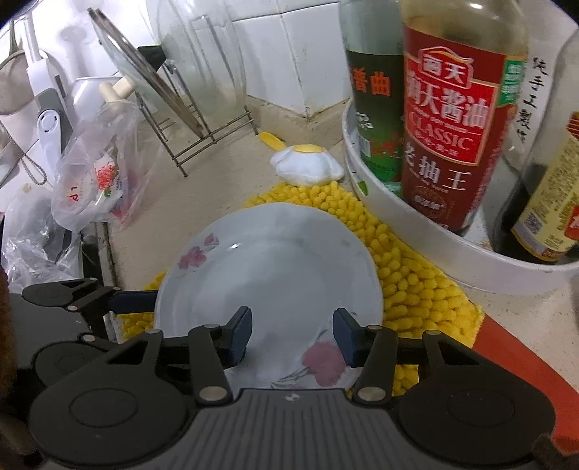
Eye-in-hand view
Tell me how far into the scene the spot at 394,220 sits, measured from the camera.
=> 7.1 in
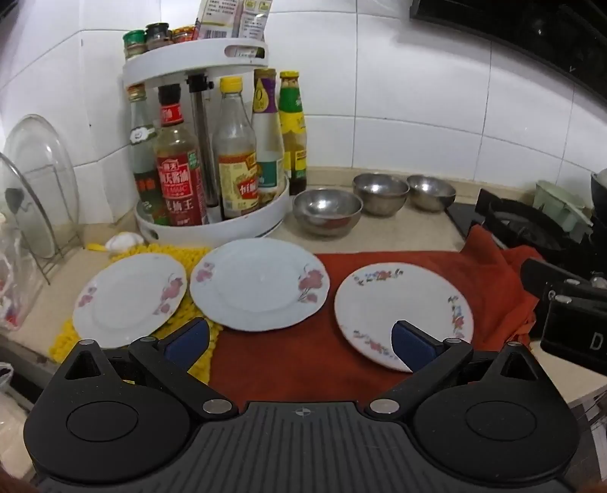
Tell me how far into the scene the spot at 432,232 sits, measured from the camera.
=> 19.5 in
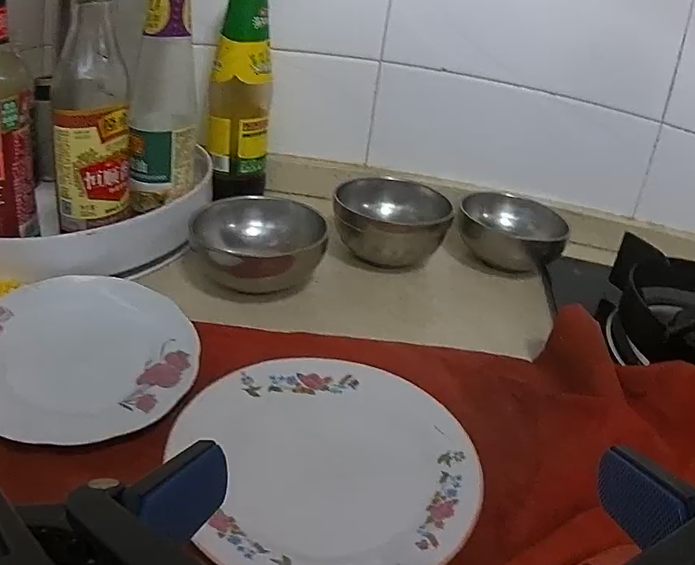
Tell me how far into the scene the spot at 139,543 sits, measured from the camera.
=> 2.8 in
